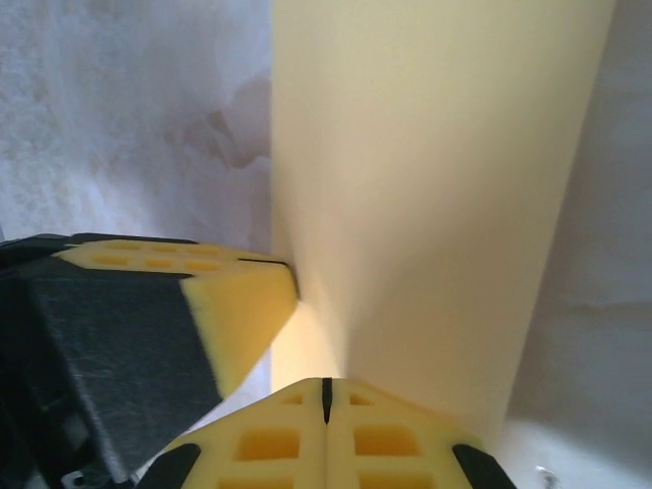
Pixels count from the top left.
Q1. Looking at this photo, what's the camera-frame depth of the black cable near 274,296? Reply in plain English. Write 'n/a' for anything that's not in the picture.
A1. n/a

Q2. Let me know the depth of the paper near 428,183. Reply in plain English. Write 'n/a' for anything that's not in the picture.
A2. The paper near 428,183 sits about 9.2 cm away.

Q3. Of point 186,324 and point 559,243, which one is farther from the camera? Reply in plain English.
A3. Farther: point 186,324

